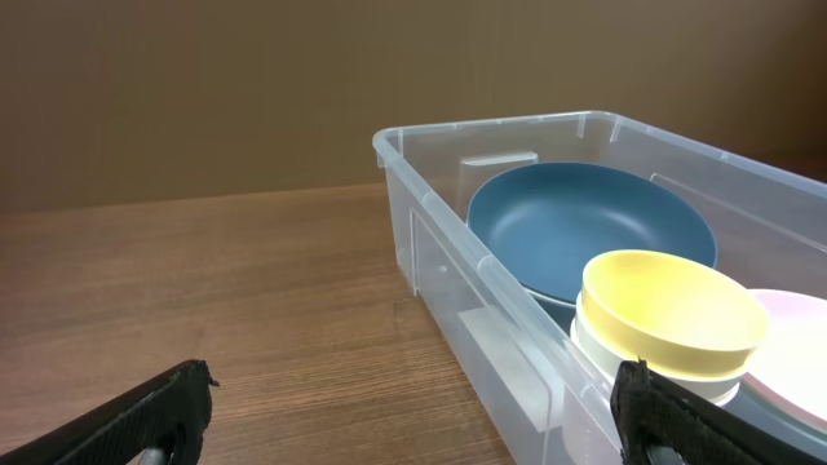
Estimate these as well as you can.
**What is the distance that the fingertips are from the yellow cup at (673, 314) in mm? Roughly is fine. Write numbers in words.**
one hundred eighty-one millimetres

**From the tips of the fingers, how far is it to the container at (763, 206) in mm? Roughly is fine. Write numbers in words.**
three hundred fifty-two millimetres

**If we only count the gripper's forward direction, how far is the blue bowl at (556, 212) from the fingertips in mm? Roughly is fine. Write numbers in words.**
three hundred eighteen millimetres

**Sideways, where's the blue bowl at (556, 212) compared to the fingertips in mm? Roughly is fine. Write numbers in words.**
right one hundred forty-three millimetres

